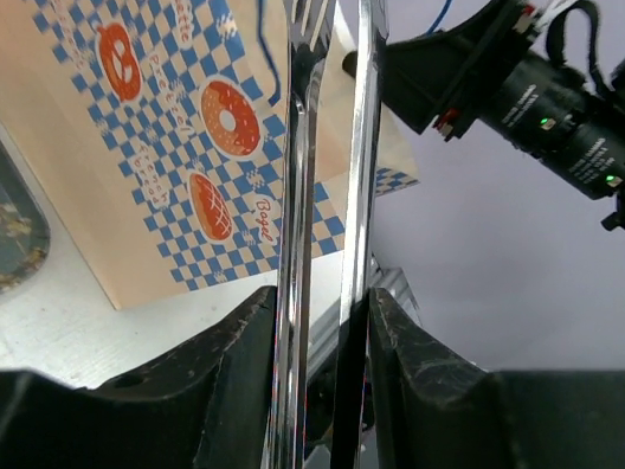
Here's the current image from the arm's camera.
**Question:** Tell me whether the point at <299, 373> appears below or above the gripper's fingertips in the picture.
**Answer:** The point at <299, 373> appears below the gripper's fingertips in the picture.

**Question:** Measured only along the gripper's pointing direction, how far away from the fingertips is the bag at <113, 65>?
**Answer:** Approximately 8.2 in.

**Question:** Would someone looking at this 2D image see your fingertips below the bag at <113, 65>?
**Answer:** Yes.

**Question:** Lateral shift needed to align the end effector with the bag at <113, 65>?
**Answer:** Maybe 5.9 in left.

